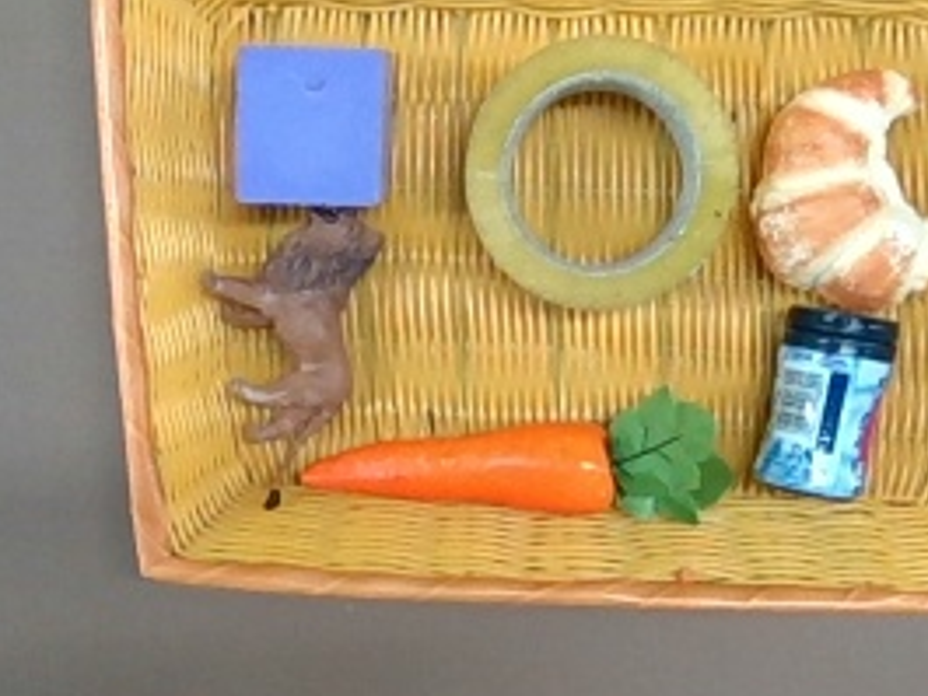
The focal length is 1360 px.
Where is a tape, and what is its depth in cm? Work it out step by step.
Location: (632, 71)
Endpoints: (467, 174), (737, 174)
Size in pixels = 737 − 467 = 270 px
Physical size ≈ 11.3 cm
Distance from the camera = focal length × physical size / size in pixels = 1360 × 11.3 / 270 = 56.9 cm
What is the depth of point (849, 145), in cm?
55.5
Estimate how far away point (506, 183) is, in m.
0.581
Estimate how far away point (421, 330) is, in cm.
62.2
